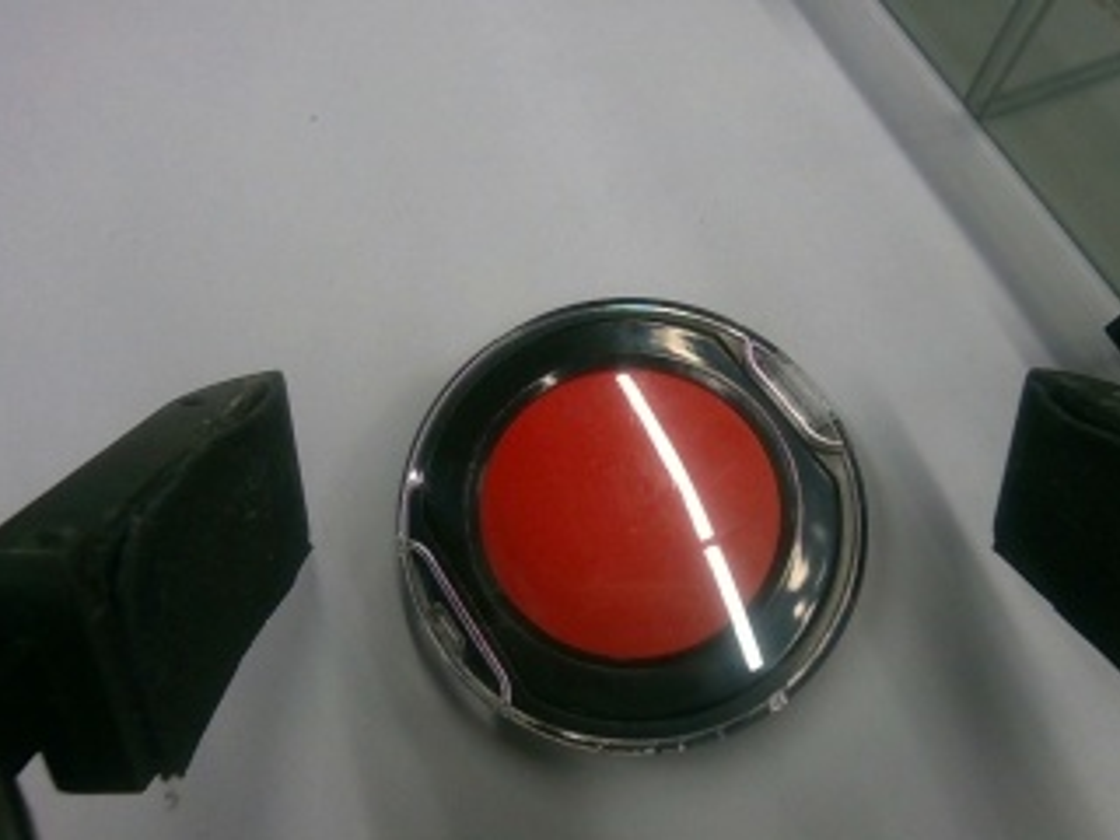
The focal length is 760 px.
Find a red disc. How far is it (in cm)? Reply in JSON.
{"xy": [628, 481], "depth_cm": 10.3}
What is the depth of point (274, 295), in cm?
12.3
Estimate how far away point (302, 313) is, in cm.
12.2
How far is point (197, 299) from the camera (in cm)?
12.3
